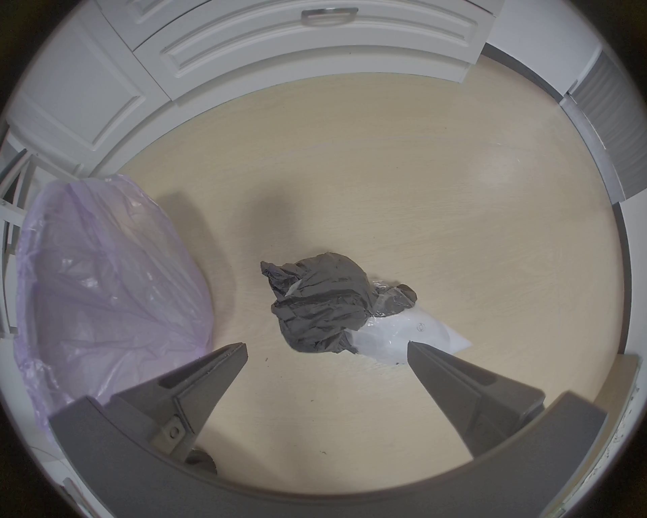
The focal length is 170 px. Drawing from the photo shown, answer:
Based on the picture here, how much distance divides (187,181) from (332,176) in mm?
296

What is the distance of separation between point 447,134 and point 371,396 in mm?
482

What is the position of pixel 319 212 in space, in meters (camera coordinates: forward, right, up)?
(0.247, -0.005, 0.069)

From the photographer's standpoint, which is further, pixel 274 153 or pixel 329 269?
pixel 274 153

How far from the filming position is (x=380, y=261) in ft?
0.75

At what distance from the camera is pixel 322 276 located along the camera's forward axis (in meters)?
0.14

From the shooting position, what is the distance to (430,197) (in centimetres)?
23.9

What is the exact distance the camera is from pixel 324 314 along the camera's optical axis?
121mm

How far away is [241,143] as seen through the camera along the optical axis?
284 mm

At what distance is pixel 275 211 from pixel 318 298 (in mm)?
175

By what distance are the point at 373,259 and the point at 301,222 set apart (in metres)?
0.11

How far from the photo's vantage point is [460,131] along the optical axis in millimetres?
257

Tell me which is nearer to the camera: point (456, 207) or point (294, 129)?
point (456, 207)

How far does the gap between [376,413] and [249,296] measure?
25.3 cm

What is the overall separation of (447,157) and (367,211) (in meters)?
0.20

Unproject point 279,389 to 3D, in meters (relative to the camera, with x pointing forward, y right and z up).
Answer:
(0.212, -0.063, -0.186)

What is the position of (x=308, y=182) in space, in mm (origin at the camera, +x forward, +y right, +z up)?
(256, -23, 120)

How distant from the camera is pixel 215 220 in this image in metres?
0.26

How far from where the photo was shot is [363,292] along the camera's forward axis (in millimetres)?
135

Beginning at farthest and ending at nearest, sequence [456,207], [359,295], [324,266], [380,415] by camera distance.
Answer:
[456,207] > [380,415] > [324,266] > [359,295]

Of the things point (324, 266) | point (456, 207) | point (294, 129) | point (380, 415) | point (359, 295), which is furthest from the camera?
point (294, 129)

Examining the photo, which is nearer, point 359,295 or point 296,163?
point 359,295

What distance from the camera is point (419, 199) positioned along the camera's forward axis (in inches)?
9.42
